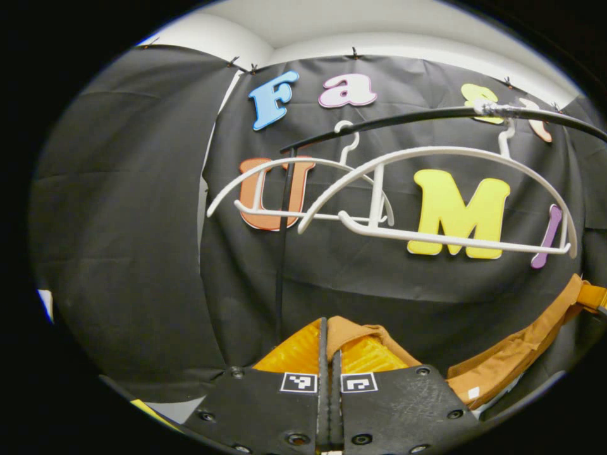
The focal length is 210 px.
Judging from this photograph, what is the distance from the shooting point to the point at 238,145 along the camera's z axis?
2.309 feet

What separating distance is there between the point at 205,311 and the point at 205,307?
23mm

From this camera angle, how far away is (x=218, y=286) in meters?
0.76

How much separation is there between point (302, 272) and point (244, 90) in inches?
35.90

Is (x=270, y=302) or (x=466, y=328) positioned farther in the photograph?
(x=270, y=302)

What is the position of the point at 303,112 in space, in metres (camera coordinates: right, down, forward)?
(-0.015, -0.470, 0.618)

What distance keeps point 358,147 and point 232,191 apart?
1.532 ft

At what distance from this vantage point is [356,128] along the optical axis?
0.26m

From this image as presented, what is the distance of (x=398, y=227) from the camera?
20.09 inches

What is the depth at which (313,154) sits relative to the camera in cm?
60.7

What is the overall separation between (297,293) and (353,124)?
1.839 feet

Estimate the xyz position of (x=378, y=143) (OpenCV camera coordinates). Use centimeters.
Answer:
(21.8, -29.2, 53.4)

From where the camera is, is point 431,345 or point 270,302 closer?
point 431,345

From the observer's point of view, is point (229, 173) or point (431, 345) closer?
point (431, 345)

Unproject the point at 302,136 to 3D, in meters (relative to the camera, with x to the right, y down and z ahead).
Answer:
(-0.012, -0.348, 0.623)

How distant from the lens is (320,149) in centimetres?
59.9

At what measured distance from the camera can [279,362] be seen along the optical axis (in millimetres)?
79

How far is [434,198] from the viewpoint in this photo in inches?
18.07

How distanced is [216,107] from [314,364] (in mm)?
970

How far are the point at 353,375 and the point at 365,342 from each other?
0.112 ft

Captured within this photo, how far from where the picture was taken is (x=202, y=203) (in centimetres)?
74.3
